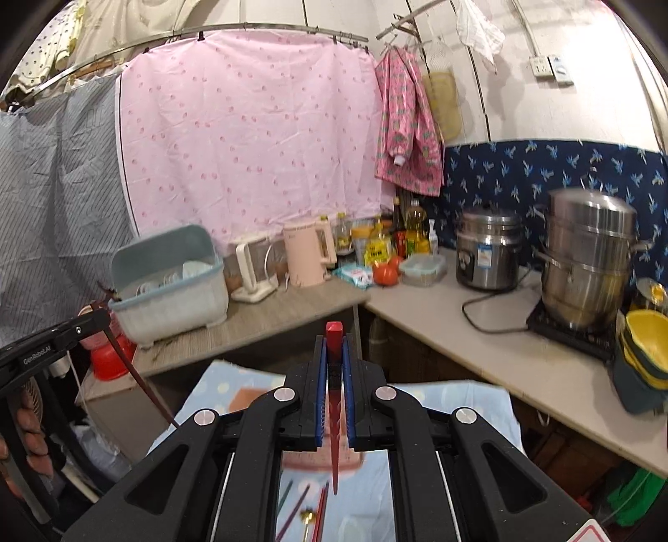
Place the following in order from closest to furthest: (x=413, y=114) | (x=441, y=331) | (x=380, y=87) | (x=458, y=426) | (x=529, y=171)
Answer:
1. (x=458, y=426)
2. (x=441, y=331)
3. (x=529, y=171)
4. (x=413, y=114)
5. (x=380, y=87)

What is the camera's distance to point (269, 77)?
0.805 meters

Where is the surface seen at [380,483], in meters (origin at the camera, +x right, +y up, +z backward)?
(0.072, -0.323, -0.313)

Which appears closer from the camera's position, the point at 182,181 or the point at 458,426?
the point at 458,426

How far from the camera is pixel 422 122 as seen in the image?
37.70 inches

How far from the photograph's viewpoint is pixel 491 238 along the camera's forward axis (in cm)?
70.1

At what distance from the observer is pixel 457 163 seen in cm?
98.2

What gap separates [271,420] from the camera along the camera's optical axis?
6.2 cm

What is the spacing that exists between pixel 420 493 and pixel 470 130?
4.345 feet

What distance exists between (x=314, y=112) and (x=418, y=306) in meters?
0.910

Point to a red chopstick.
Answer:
[334, 400]

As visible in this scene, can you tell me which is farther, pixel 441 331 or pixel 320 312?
pixel 320 312

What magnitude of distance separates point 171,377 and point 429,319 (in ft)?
3.039

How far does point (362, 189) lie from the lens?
3.973 ft

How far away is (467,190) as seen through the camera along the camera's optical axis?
3.275 feet

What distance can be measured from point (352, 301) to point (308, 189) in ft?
1.764

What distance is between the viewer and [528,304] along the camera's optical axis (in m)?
0.664

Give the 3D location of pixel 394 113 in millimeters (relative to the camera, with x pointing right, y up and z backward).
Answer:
(260, 741, -951)
